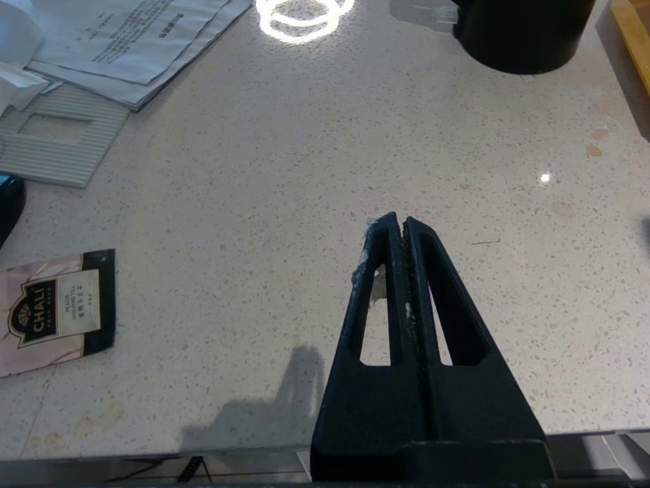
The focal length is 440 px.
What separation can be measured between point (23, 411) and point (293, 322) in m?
0.20

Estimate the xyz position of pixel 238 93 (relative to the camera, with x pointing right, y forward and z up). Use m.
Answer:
(-0.088, 0.468, 0.156)

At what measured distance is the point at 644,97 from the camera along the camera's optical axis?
0.43 m

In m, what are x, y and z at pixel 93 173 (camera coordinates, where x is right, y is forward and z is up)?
(-0.212, 0.425, 0.065)

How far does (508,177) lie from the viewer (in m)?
0.39

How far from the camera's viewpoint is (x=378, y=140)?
42.4 centimetres

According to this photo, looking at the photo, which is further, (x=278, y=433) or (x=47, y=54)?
(x=47, y=54)

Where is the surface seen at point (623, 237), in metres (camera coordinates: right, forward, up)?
(0.252, 0.352, 0.006)

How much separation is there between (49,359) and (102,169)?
0.18 metres

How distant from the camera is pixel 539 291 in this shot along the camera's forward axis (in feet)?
1.10

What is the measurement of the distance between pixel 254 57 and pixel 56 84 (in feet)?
0.67

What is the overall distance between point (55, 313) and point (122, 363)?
0.07 m

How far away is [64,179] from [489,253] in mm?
382

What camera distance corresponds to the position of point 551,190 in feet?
1.25

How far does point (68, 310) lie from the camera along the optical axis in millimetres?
354

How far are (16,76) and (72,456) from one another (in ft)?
1.25

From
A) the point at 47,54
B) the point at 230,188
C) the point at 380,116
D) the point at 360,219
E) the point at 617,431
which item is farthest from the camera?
the point at 47,54

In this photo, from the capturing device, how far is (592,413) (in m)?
0.29

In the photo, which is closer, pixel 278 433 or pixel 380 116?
pixel 278 433

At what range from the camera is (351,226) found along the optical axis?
1.241 ft

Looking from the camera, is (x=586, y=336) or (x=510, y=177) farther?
(x=510, y=177)

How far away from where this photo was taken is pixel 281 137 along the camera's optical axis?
434mm

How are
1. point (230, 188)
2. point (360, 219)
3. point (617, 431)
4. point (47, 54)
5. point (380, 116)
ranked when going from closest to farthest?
point (617, 431)
point (360, 219)
point (230, 188)
point (380, 116)
point (47, 54)
